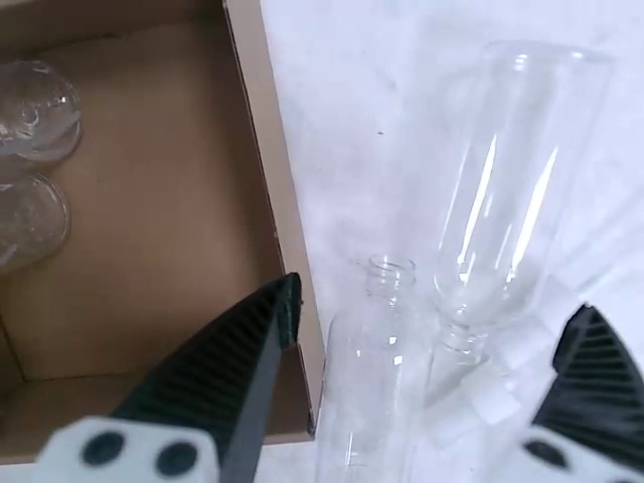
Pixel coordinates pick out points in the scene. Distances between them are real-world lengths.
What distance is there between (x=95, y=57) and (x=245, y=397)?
153 millimetres

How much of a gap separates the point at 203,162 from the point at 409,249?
0.091 metres

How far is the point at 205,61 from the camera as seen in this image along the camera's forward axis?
0.568 ft

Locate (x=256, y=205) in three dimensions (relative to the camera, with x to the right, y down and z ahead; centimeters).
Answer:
(-3.0, -1.5, 18.7)

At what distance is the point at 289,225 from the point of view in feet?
0.528

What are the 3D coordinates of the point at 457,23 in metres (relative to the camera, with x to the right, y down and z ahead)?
(0.046, -0.078, 0.164)

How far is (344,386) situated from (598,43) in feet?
0.554

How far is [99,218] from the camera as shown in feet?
0.635

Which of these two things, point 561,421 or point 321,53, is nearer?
point 561,421

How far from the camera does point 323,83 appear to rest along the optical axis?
172mm

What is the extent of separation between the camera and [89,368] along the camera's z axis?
0.213 metres

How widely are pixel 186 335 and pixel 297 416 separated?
7.0cm

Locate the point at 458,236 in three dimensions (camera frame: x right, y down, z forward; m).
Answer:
(0.052, -0.002, 0.182)

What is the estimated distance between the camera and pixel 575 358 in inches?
3.84

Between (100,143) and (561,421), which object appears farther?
(100,143)

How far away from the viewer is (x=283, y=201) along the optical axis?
0.157m

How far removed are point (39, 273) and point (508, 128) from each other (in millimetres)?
207

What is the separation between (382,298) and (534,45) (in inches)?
4.38

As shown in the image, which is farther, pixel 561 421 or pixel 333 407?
pixel 333 407

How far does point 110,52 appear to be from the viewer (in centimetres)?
17.4

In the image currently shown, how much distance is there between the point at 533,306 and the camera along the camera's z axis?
0.621 feet
